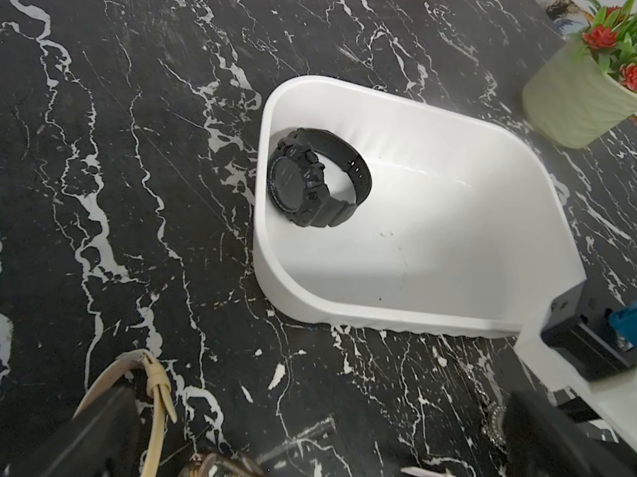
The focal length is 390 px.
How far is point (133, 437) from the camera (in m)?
0.200
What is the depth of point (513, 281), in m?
0.330
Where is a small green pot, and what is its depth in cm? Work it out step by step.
Pixel: (572, 97)
Edge pixels: (550, 59), (616, 124)
Size in the image = √((616 − 550)² + (124 − 59)²) = 93 px
Physical size ≈ 9.5 cm
Depth = focal length × physical size ÷ size in the image = 390 × 9.5 ÷ 93 = 39.8 cm
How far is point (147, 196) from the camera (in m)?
0.264
